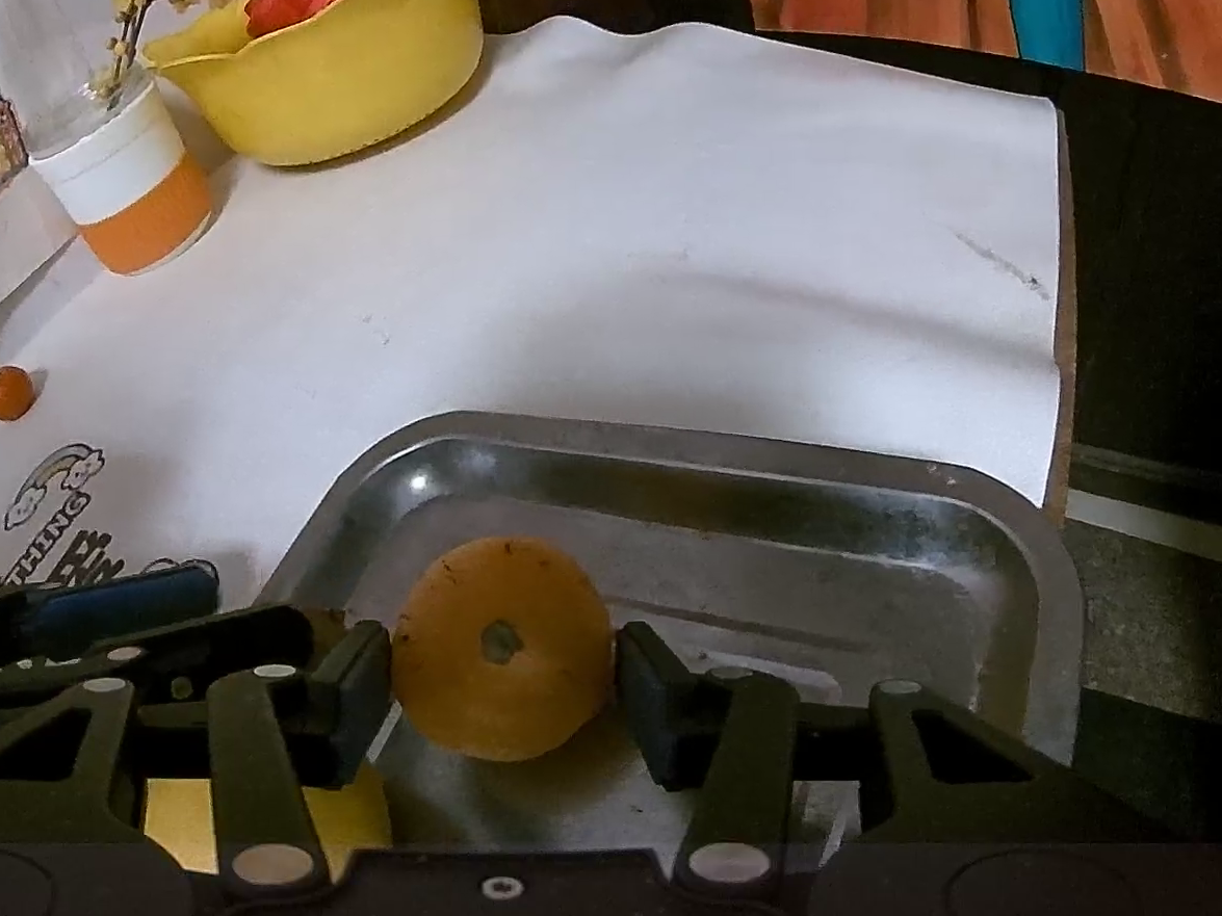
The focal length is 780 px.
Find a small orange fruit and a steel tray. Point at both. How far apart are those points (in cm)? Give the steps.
Small orange fruit: at (502, 649), depth ≈ 12.7 cm
Steel tray: at (814, 565), depth ≈ 17.4 cm
Difference in the image plane ≈ 7.5 cm
Depth difference = 17.4 - 12.7 = 4.7 cm
Distance = sqrt(difference in the image plane^2 + depth difference^2) = sqrt(7.5^2 + 4.7^2) = 8.9 cm
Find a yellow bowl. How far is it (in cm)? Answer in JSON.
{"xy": [340, 81], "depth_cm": 35.4}
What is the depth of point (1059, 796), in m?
0.056
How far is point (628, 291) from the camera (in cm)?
27.3
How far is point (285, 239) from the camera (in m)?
0.376
